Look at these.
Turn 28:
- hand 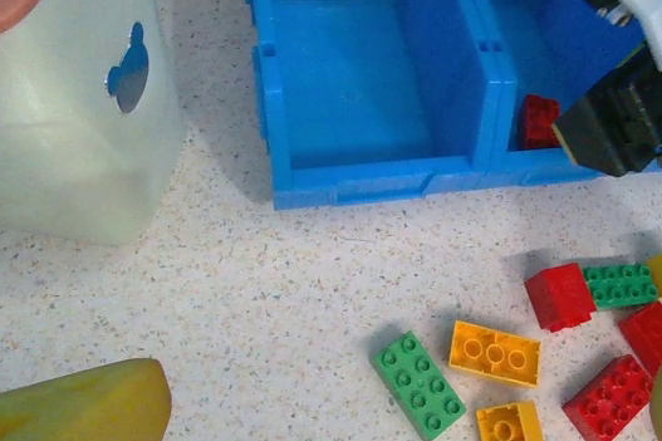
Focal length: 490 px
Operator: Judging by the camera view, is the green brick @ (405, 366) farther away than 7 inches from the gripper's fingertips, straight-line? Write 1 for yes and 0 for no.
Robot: 1
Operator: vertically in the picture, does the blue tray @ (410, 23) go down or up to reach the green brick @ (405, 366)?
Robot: down
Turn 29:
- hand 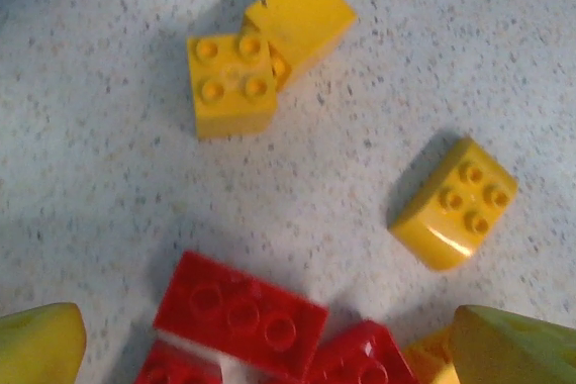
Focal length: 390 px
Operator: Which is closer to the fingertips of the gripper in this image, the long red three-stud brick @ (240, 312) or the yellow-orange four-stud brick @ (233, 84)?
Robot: the long red three-stud brick
